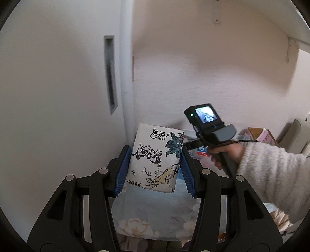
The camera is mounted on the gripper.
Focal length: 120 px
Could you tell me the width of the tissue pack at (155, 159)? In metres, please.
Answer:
0.043 metres or so.
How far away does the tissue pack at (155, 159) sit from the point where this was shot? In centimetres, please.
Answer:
Close to 10.1 centimetres.
